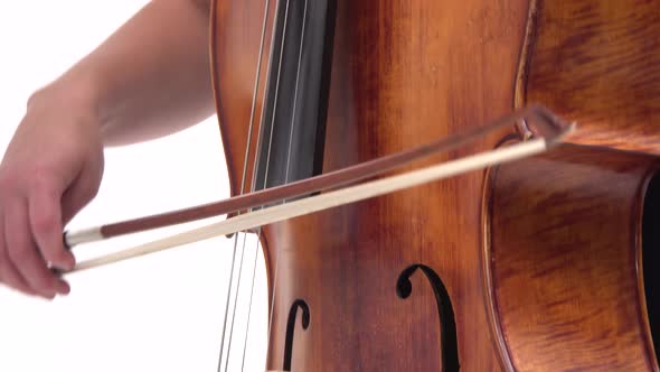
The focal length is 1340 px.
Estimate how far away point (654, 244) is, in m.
1.818
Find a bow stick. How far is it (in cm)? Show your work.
Pixel: (328, 182)
Edges: (68, 271), (569, 128)
Size in pixels = √((569 - 68)² + (271 - 128)²) = 521 px
Actual size ≈ 58.0 cm
Depth = focal length × actual size / size in pixels = 1340 × 58.0 / 521 = 149.2 cm
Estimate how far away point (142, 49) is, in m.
2.181
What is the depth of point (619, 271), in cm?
179.6
